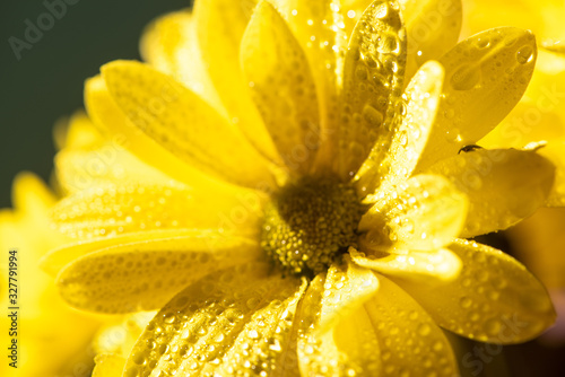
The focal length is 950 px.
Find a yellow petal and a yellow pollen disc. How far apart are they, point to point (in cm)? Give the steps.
Yellow petal: at (154, 211), depth ≈ 10.0 cm
Yellow pollen disc: at (311, 225), depth ≈ 10.0 cm
Offset across the image ≈ 1.7 cm
Depth offset = 10.0 - 10.0 = 0.0 cm
Distance = sqrt(offset across the image^2 + depth offset^2) = sqrt(1.7^2 + 0.0^2) = 1.7 cm
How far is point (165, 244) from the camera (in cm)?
9.1
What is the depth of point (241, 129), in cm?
10.1
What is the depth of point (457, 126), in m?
0.08
